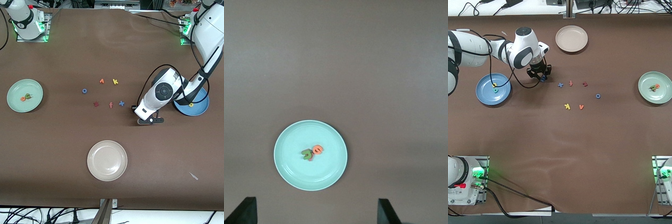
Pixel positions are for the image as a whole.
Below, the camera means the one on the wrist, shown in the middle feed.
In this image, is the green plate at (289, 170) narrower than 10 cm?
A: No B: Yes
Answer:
A
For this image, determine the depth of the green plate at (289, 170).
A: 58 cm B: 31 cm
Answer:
A
